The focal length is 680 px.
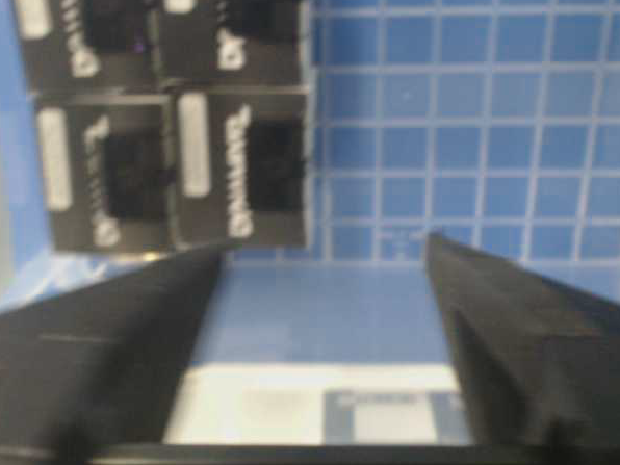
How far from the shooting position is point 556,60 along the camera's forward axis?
27.2 centimetres

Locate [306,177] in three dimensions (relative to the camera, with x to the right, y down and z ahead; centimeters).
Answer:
(-0.1, -2.0, 24.1)

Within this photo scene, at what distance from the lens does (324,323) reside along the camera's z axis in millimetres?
319

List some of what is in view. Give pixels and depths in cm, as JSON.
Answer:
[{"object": "box", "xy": [248, 164], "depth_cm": 23.9}]

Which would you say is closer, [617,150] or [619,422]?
[619,422]

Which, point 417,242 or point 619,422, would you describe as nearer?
point 619,422

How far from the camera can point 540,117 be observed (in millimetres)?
281

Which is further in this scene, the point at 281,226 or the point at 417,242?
the point at 417,242

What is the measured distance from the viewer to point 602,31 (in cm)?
26.7

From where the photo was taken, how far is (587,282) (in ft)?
1.010

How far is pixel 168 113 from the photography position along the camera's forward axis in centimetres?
23.4

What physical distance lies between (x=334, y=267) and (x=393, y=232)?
32mm

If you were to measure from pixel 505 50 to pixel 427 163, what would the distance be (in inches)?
2.16

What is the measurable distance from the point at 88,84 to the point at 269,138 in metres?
0.064

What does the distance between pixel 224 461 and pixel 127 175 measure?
181 millimetres

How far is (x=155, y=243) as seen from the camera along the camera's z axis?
25.1 cm

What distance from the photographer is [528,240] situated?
0.989 feet

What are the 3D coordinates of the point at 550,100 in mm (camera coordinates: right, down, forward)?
(99, -54, 278)
